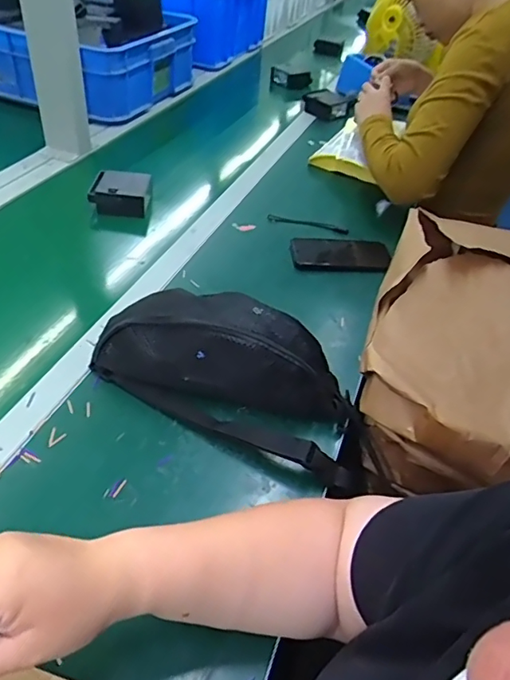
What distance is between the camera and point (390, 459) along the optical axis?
569 mm

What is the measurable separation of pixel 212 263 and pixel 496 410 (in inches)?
17.08

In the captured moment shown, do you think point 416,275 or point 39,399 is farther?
point 416,275

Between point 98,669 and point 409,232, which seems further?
point 409,232

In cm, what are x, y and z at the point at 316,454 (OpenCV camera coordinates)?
(6.2, 11.5, 51.9)

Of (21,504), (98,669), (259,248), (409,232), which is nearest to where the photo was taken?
(98,669)

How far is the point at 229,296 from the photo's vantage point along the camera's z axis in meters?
0.592

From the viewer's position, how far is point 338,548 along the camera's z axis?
39.3 cm

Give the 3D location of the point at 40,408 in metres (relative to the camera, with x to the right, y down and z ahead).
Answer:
(-0.231, 0.073, 0.558)

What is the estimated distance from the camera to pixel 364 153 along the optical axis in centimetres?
97.5

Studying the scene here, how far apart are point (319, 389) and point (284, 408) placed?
4.8cm

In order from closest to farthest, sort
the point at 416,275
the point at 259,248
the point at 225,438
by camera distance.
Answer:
the point at 225,438 → the point at 416,275 → the point at 259,248

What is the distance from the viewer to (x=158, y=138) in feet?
4.443

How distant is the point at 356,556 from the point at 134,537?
0.157 meters

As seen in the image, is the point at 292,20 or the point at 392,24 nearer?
the point at 392,24

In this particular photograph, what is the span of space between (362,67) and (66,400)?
1.256 m

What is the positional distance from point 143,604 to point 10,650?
0.262 ft

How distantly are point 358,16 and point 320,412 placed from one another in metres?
2.362

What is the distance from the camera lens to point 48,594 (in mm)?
294

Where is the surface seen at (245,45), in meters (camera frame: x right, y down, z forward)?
(-0.031, -0.929, 1.635)

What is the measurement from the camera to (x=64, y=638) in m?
0.297

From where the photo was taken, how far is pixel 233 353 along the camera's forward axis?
1.795 feet

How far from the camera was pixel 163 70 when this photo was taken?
121.3cm
